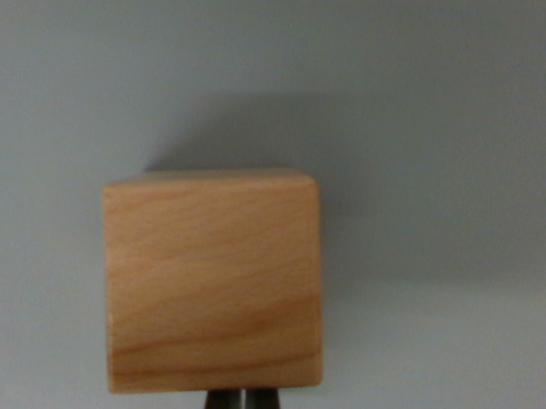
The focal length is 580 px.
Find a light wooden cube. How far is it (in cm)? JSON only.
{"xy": [215, 285], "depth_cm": 11.3}
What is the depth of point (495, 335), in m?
0.162
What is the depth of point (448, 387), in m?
0.163
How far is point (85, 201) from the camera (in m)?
0.157
